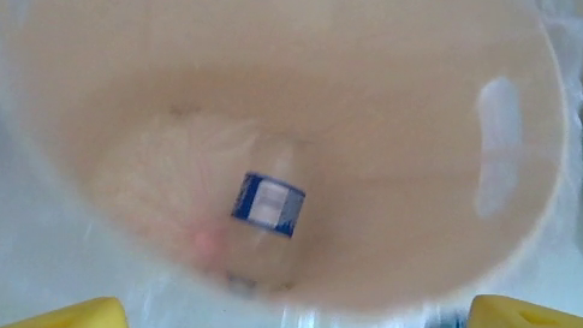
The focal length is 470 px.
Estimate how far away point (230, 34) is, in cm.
38.5
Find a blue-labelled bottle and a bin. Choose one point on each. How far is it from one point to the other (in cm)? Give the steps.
Blue-labelled bottle: pixel (268, 204), depth ≈ 42.5 cm
Bin: pixel (386, 40), depth ≈ 34.0 cm
Gap across the image ≈ 15.6 cm
Depth gap = 42.5 - 34.0 = 8.5 cm
Straight-line distance = sqrt(gap across the image^2 + depth gap^2) = sqrt(15.6^2 + 8.5^2) = 17.8 cm
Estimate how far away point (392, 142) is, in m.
0.357
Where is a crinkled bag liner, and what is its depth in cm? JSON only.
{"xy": [301, 322], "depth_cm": 14.1}
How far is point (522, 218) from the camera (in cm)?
19.8
